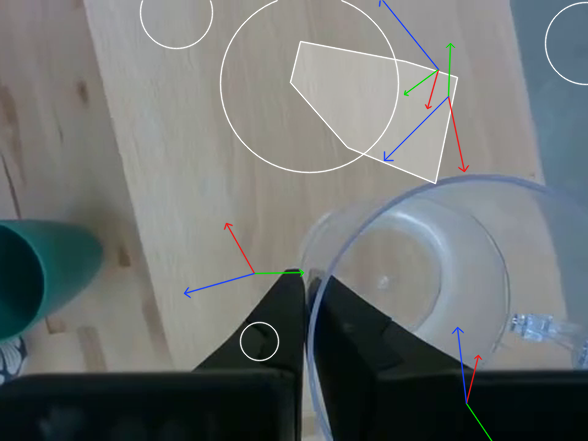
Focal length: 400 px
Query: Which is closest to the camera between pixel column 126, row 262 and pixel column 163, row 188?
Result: Pixel column 163, row 188
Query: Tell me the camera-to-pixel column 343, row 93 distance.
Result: 189 millimeters
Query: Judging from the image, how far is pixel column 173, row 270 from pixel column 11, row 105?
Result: 259 millimeters
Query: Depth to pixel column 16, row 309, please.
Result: 281 millimeters
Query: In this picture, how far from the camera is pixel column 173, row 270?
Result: 196 millimeters
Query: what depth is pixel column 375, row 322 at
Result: 77 millimeters
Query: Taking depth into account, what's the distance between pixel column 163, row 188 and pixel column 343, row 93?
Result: 98 millimeters
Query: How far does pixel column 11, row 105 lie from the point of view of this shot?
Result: 330 millimeters
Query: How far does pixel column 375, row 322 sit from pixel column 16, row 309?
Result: 303 millimeters
